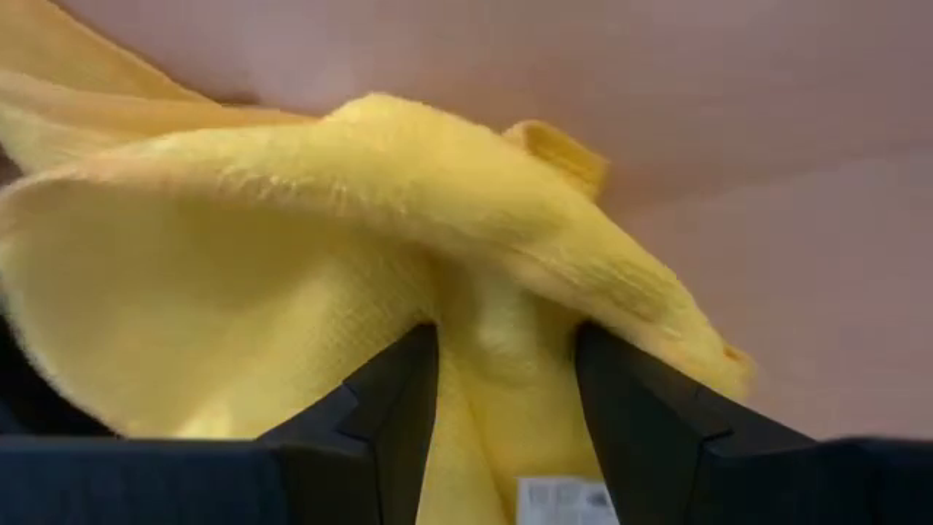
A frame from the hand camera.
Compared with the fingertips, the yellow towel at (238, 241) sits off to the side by 58 millimetres left.
